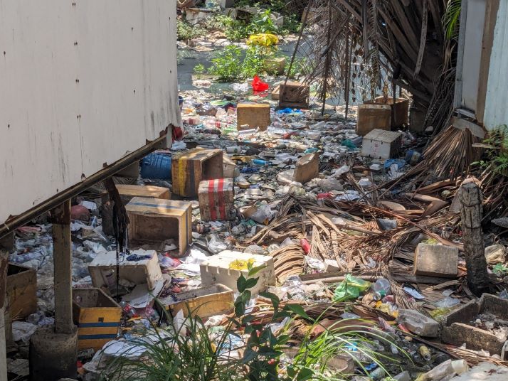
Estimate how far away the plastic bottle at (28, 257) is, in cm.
771.9
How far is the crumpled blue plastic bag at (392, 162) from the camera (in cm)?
1124.2
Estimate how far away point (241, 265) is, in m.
7.00
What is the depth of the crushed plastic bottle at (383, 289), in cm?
710.2
